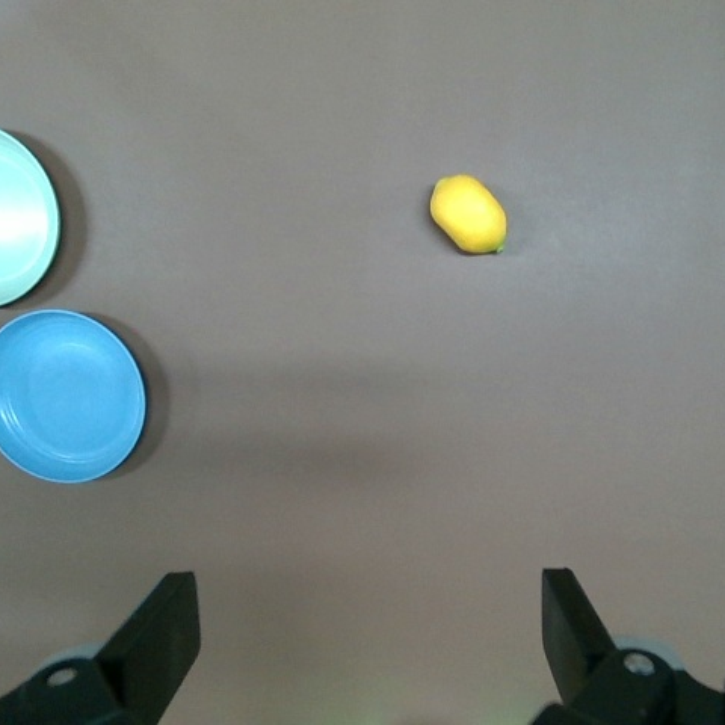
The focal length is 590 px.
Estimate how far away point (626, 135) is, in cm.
58.9
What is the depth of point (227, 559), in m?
0.687
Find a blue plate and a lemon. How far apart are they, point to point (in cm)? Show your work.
Blue plate: pixel (59, 381), depth ≈ 66.9 cm
Lemon: pixel (464, 210), depth ≈ 56.8 cm
Difference in the image plane ≈ 48.7 cm
Depth difference = 66.9 - 56.8 = 10.1 cm
Total distance = √(difference in the image plane² + depth difference²) = √(48.7² + 10.1²) = 49.7 cm
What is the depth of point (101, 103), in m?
0.628
